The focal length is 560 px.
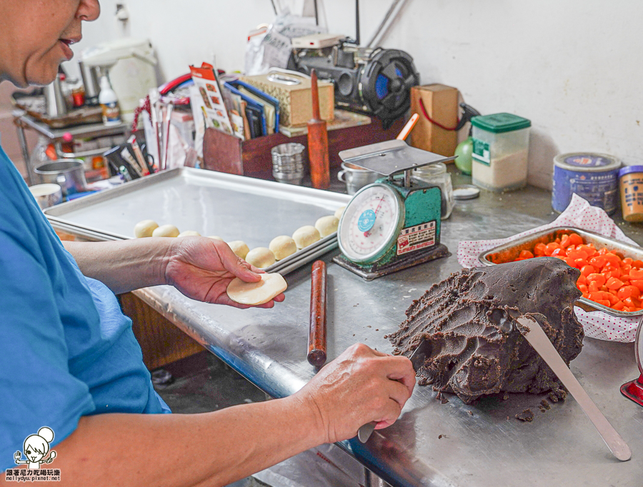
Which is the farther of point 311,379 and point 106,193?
point 106,193

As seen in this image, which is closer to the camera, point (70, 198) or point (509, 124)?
point (509, 124)

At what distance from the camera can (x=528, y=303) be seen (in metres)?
0.96

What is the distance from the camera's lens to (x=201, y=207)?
2.08m

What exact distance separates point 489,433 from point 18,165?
6.74m

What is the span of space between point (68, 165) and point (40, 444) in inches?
104

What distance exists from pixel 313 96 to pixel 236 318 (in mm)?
1068

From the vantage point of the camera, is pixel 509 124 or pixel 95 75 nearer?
pixel 509 124

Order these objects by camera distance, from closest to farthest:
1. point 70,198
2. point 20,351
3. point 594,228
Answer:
point 20,351 → point 594,228 → point 70,198

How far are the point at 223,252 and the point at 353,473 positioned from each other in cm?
56

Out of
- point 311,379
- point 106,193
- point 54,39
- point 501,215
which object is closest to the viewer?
point 54,39

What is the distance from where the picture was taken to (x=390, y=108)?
2.36m

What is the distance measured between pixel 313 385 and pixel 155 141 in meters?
2.36

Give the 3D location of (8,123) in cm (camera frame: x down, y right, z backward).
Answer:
(-128, -332, -598)

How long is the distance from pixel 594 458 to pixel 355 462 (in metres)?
0.52

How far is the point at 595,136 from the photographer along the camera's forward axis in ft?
6.09

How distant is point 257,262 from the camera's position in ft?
5.05

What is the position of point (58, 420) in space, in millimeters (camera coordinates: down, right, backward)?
(202, -300, -643)

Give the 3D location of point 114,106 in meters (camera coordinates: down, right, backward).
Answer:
(-1.02, -1.54, -4.20)

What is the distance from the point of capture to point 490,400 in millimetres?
984

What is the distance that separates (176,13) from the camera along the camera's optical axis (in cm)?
421

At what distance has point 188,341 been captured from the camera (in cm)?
235

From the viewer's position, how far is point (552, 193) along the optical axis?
190 cm
